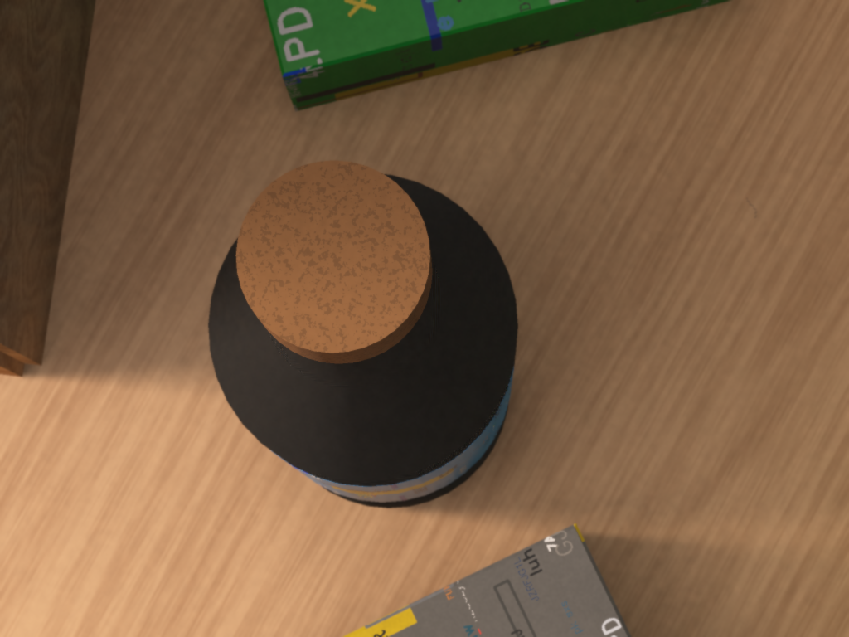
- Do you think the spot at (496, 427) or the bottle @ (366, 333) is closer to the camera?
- The bottle @ (366, 333)
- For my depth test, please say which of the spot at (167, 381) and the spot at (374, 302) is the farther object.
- The spot at (167, 381)
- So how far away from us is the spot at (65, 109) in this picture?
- 58.7 cm
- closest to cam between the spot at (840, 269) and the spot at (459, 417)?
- The spot at (459, 417)
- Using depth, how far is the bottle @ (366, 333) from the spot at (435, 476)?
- 13.8 cm
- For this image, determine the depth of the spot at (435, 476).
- 49.7 cm
